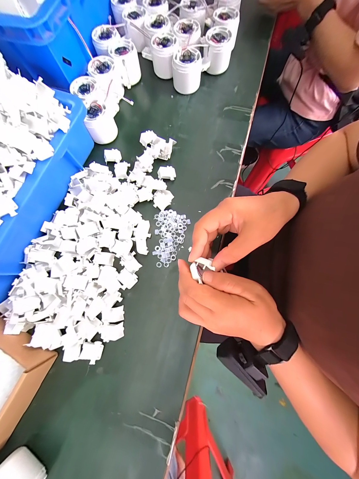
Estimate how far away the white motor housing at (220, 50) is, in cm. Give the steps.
Opposite edges: (217, 25), (219, 74)
Real size ≈ 10.7 cm
Size in the image = √((219 − 217)² + (74 − 25)²) = 49 px
Focal length ≈ 170 px
Distance from the camera = focal length × real size ÷ size in the image = 170 × 10.7 ÷ 49 = 37.1 cm
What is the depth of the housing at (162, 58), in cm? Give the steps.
Opposite edges: (164, 32), (165, 79)
Real size ≈ 10.4 cm
Size in the image = √((165 − 164)² + (79 − 32)²) = 47 px
Distance from the camera = focal length × real size ÷ size in the image = 170 × 10.4 ÷ 47 = 37.6 cm
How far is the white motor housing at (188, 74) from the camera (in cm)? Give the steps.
Opposite edges: (188, 47), (188, 94)
Real size ≈ 10.0 cm
Size in the image = 94 − 47 = 47 px
Distance from the camera = focal length × real size ÷ size in the image = 170 × 10.0 ÷ 47 = 36.2 cm
